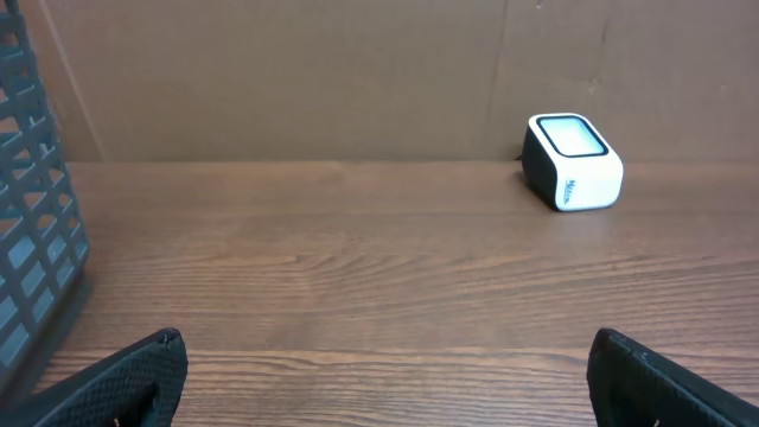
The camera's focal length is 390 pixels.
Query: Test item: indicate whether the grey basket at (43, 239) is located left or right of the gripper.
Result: Left
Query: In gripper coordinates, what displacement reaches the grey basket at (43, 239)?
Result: Left by 0.250 m, then down by 0.068 m, then forward by 0.174 m
